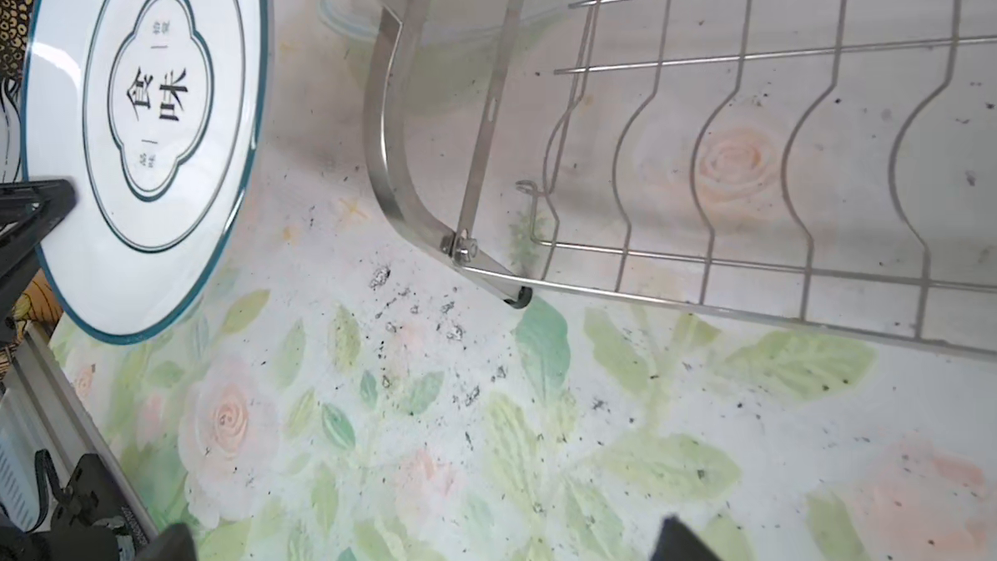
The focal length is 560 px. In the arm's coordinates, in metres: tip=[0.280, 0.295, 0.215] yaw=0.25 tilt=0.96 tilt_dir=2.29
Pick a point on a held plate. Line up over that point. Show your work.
Held plate: at (148, 77)
Going straight down, the gripper lands at: (668, 488)
Offset right in the picture ≈ -0.160 m
Offset up in the picture ≈ 0.157 m
Picture right, in the arm's axes = (cos(yaw), sin(yaw)) = (cos(0.25), sin(0.25)) = (0.969, 0.247)
Picture up, in the arm's axes = (-sin(yaw), cos(yaw)) = (-0.247, 0.969)
Move = offset right × picture right + offset up × picture up = -0.160 × (0.969, 0.247) + 0.157 × (-0.247, 0.969) = (-0.194, 0.113) m
New position = tip + move = (0.280, 0.295) + (-0.194, 0.113) = (0.086, 0.408) m
Length of the move = √((-0.194)² + 0.113²) = 0.225 m
Lined up before moving (within 0.02 m)? 0.225 ≥ 0.02, so no
